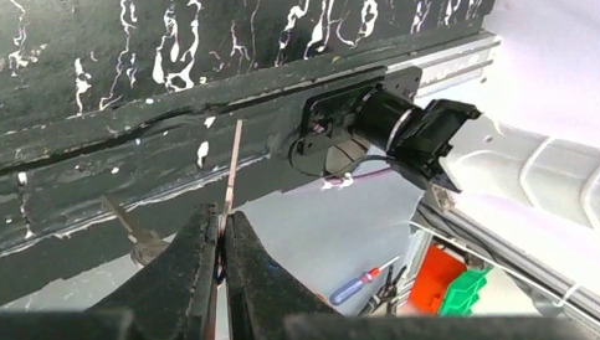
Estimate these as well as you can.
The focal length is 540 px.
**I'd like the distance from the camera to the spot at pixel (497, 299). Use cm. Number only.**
305.8

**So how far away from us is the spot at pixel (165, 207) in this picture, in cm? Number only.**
48.9

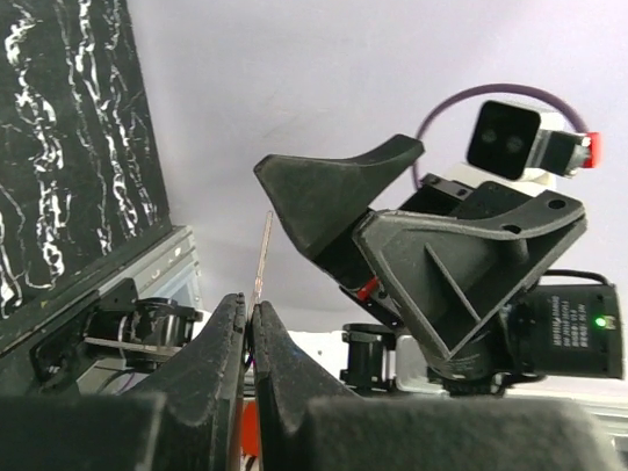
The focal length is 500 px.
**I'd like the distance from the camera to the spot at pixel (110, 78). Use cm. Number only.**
66.5

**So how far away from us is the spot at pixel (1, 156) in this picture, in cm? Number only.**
48.4

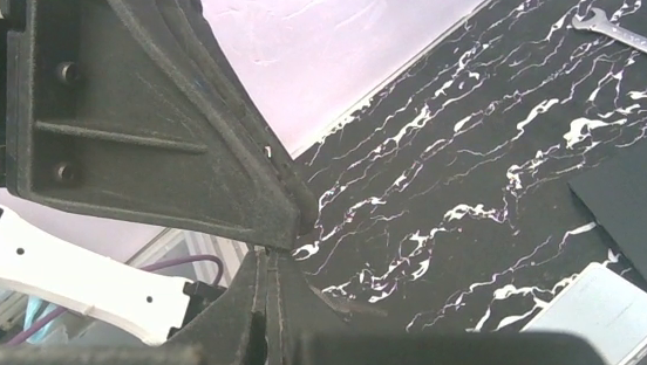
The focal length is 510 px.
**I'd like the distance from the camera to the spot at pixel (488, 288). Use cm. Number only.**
50.5

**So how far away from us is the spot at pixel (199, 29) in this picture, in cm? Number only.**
15.5

